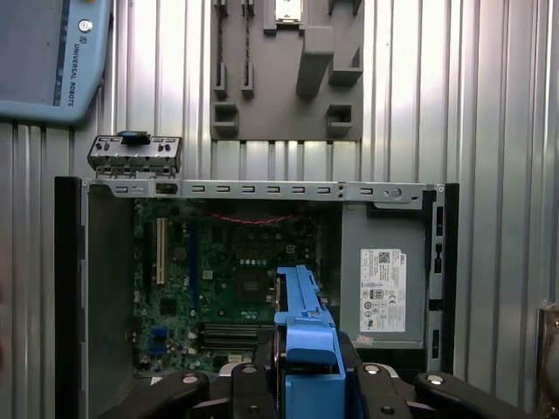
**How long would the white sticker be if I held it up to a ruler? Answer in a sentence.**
In real life, the white sticker is about 78 millimeters long.

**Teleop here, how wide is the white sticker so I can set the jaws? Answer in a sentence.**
Edge to edge, the white sticker spans 42 millimeters.

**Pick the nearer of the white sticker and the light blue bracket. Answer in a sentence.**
In the comparison between the white sticker and the light blue bracket, the closer to the camera is the light blue bracket.

